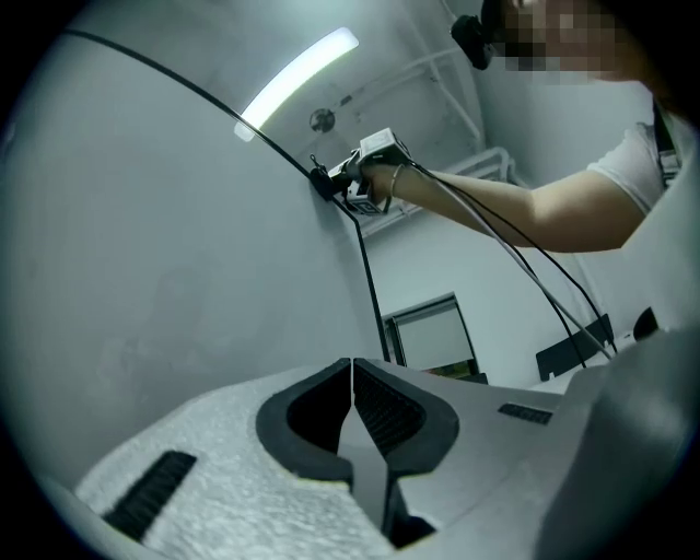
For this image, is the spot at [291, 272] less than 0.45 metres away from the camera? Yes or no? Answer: Yes
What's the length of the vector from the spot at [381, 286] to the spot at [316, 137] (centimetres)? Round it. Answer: 205
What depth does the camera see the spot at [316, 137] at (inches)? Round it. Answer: 65
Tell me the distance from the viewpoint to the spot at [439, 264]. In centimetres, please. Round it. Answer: 165
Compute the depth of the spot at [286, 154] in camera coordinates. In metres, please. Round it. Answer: 0.28
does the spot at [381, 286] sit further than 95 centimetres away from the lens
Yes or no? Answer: Yes
